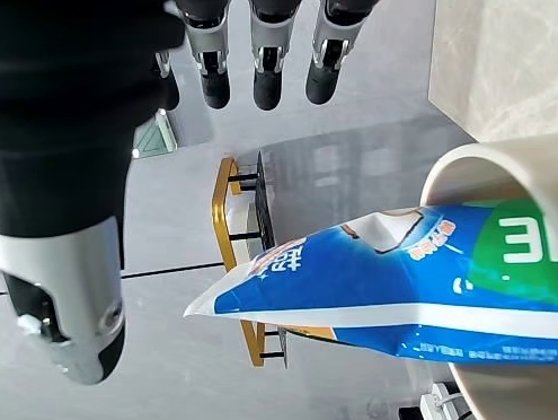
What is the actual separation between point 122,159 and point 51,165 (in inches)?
0.56

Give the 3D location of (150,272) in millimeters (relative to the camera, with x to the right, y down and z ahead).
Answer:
(-216, 105, 568)

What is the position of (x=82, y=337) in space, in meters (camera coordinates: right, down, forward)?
(-0.051, 0.033, 0.086)

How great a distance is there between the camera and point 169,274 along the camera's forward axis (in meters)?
0.567

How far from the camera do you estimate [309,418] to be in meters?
0.744

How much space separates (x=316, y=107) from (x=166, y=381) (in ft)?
2.012

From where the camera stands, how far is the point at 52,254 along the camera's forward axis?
0.070 meters

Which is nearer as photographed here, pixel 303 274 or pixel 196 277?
pixel 303 274

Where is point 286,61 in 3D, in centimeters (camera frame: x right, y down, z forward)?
(0.7, -16.5, 40.7)

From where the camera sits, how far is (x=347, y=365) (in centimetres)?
65.9

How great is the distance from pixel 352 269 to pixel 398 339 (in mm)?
25

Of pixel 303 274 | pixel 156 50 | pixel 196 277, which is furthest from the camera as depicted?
pixel 196 277

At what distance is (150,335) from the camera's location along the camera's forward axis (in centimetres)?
64.0

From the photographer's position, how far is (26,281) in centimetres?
7.3

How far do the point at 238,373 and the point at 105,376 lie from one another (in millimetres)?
646

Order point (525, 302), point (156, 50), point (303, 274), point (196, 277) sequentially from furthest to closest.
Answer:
1. point (196, 277)
2. point (303, 274)
3. point (525, 302)
4. point (156, 50)

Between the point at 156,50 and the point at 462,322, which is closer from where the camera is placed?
the point at 156,50

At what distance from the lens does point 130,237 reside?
534mm

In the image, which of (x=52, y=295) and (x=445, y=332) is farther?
(x=445, y=332)

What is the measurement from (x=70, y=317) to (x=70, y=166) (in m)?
0.041

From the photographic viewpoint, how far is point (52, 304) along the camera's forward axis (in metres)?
0.077

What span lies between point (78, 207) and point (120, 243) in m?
0.022

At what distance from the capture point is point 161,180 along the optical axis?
18.95 inches
